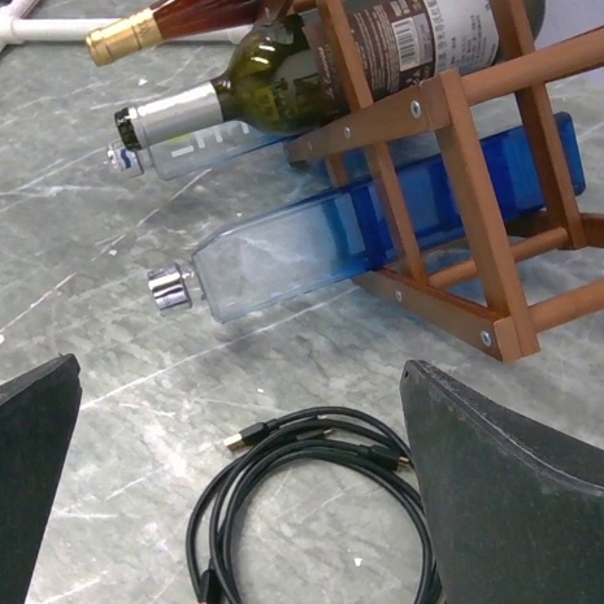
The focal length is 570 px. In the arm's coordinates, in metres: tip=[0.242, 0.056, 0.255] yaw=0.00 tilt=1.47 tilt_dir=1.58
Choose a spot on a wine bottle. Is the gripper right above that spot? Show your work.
Wine bottle: at (422, 31)
Spot straight below the gripper: (309, 552)
Offset right in the image ~ 0.099 m
Offset up in the image ~ 0.271 m
Image right, in the arm's axes = (cos(yaw), sin(yaw)) = (cos(0.00), sin(0.00)) = (1.000, 0.000)
Image up, in the arm's axes = (-sin(yaw), cos(yaw)) = (0.000, 1.000)
Move = offset right * image right + offset up * image up = 0.099 * (1.000, 0.000) + 0.271 * (0.000, 1.000) = (0.099, 0.271) m
Goal = tip + move = (0.242, 0.056) + (0.099, 0.271) = (0.341, 0.327) m
Length of the move = sqrt(0.099**2 + 0.271**2) = 0.289 m
Lined up (within 0.02 m)? 0.289 >= 0.02, so no
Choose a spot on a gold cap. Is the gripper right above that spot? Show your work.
Gold cap: at (133, 34)
Spot straight below the gripper: (309, 552)
Offset right in the image ~ -0.119 m
Offset up in the image ~ 0.384 m
Image right, in the arm's axes = (cos(yaw), sin(yaw)) = (cos(0.00), sin(0.00)) = (1.000, 0.000)
Image up, in the arm's axes = (-sin(yaw), cos(yaw)) = (0.000, 1.000)
Move = offset right * image right + offset up * image up = -0.119 * (1.000, 0.000) + 0.384 * (0.000, 1.000) = (-0.119, 0.384) m
Goal = tip + move = (0.242, 0.056) + (-0.119, 0.384) = (0.123, 0.440) m
Length of the move = sqrt((-0.119)**2 + 0.384**2) = 0.402 m
Lined up (within 0.02 m)? 0.402 >= 0.02, so no
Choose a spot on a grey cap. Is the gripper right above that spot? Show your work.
Grey cap: at (166, 283)
Spot straight below the gripper: (309, 552)
Offset right in the image ~ -0.083 m
Offset up in the image ~ 0.158 m
Image right, in the arm's axes = (cos(yaw), sin(yaw)) = (cos(0.00), sin(0.00)) = (1.000, 0.000)
Image up, in the arm's axes = (-sin(yaw), cos(yaw)) = (0.000, 1.000)
Move = offset right * image right + offset up * image up = -0.083 * (1.000, 0.000) + 0.158 * (0.000, 1.000) = (-0.083, 0.158) m
Goal = tip + move = (0.242, 0.056) + (-0.083, 0.158) = (0.159, 0.214) m
Length of the move = sqrt((-0.083)**2 + 0.158**2) = 0.178 m
Lined up (within 0.02 m)? 0.178 >= 0.02, so no
